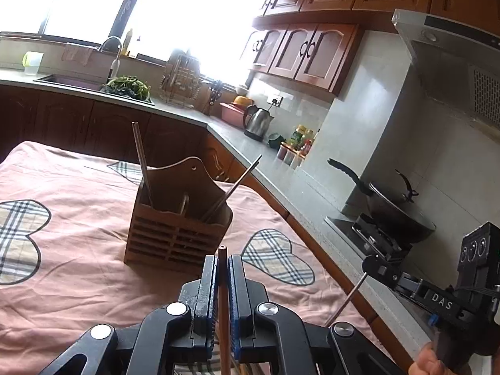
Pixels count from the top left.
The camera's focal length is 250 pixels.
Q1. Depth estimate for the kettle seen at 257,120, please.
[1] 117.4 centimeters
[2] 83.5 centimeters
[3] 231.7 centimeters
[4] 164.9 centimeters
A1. 4

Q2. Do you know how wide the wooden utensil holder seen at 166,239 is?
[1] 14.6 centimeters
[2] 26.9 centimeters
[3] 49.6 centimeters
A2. 1

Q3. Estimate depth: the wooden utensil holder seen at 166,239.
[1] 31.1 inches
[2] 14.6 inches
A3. 2

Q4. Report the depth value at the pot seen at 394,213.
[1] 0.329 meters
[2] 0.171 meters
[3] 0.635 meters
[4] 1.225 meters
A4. 3

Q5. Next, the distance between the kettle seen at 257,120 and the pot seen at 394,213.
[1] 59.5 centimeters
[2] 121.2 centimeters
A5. 2

